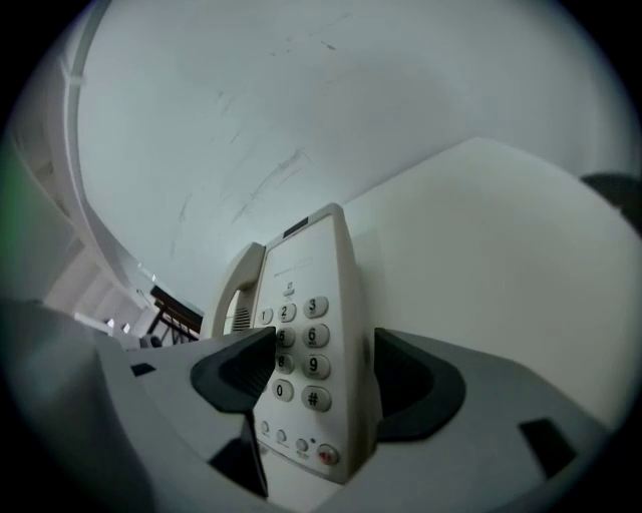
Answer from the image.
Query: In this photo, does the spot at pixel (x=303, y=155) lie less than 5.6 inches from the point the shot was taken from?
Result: No
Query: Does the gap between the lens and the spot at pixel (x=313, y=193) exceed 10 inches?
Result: Yes
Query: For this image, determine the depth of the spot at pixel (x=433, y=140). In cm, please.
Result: 20.1
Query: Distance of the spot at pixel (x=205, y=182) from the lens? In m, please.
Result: 0.315
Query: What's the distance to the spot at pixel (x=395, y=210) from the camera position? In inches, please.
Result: 8.1
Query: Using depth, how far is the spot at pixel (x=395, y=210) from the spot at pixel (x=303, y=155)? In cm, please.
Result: 20.2
